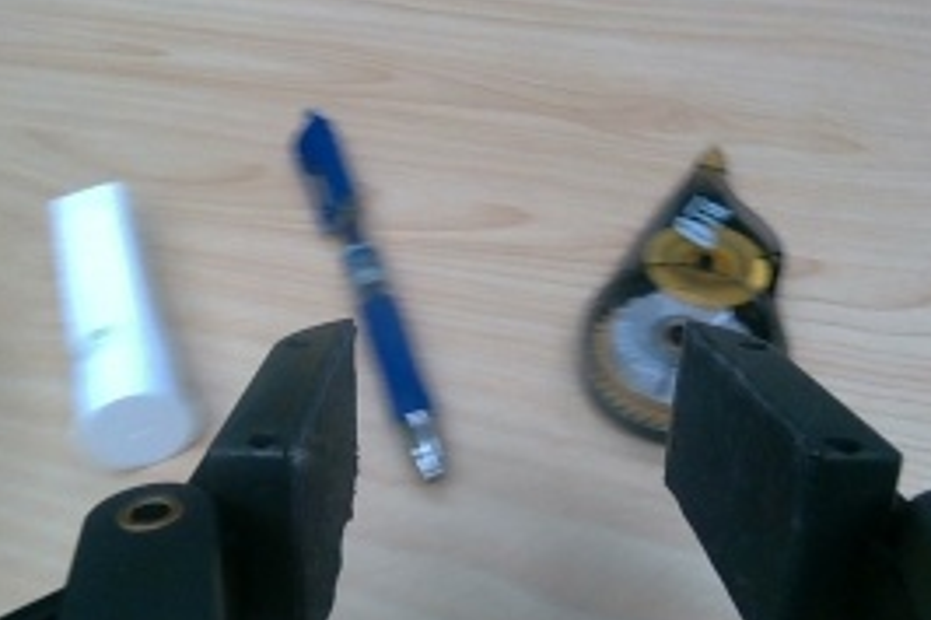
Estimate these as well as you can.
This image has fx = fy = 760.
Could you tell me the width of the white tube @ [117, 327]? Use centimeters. Roughly 2.2 centimeters.
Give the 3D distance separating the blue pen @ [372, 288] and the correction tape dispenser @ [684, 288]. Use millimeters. Roughly 80 millimeters.
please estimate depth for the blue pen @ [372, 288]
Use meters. Roughly 0.204 meters.
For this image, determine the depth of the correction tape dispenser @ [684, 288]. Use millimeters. Roughly 189 millimeters.
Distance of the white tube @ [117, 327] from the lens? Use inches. Roughly 7.3 inches.
